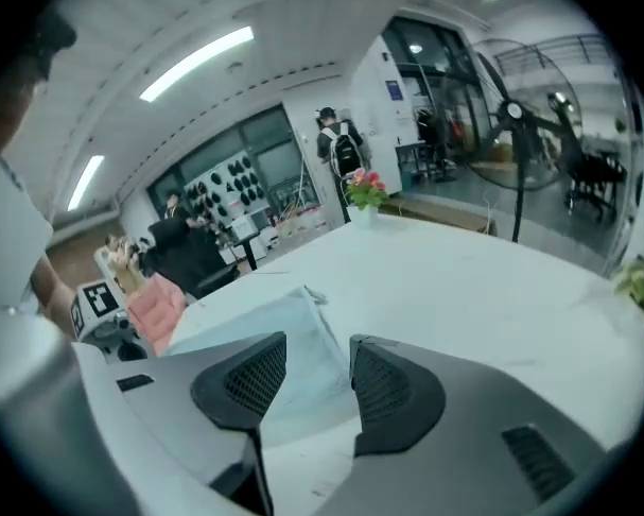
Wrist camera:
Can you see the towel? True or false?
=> true
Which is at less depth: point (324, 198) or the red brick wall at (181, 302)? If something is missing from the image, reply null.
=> null
